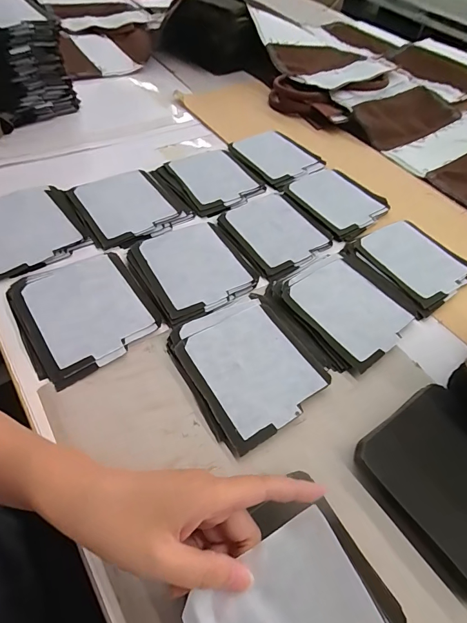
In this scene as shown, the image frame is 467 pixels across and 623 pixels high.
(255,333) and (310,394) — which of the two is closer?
(310,394)

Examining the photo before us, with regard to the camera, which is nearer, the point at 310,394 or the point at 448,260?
the point at 310,394

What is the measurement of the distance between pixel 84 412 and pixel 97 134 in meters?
0.508

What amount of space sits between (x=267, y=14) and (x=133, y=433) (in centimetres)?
94.0

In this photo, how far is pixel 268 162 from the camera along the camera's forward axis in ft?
2.076

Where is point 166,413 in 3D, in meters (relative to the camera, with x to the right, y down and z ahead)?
(-0.066, 0.101, 0.358)

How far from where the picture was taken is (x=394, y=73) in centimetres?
80.6

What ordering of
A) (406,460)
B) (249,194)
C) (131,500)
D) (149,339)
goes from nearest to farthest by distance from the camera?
(131,500), (406,460), (149,339), (249,194)

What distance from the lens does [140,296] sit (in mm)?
439

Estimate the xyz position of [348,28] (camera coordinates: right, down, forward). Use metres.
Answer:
(0.348, -0.858, 1.102)

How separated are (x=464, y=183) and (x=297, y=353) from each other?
0.505 meters

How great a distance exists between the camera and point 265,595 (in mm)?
221

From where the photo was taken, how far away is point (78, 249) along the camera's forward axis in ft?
1.551

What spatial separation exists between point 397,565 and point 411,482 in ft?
0.218

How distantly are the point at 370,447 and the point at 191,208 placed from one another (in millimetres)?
401

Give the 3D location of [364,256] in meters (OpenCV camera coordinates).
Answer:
(0.185, -0.078, 0.516)

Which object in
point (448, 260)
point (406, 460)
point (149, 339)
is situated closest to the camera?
point (406, 460)

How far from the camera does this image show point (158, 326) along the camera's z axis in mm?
412

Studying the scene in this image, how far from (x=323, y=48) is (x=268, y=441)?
98.4cm

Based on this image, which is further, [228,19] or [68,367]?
[228,19]

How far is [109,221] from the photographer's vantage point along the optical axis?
0.524 metres

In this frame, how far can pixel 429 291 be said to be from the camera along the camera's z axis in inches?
18.84

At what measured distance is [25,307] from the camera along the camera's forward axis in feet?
1.332
